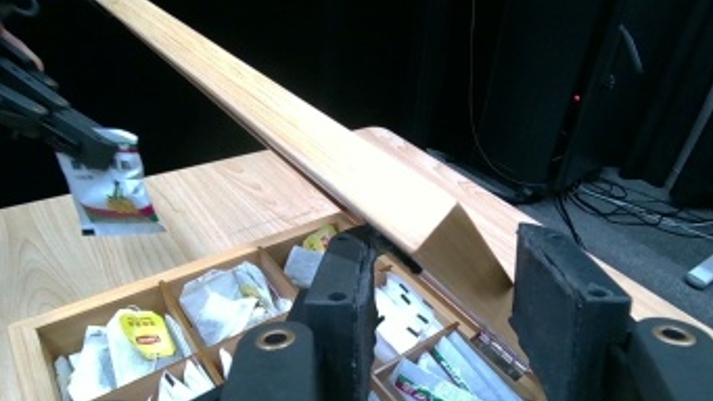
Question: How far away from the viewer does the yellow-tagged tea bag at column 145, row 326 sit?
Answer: 27.4 cm

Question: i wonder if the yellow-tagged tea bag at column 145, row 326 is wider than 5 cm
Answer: no

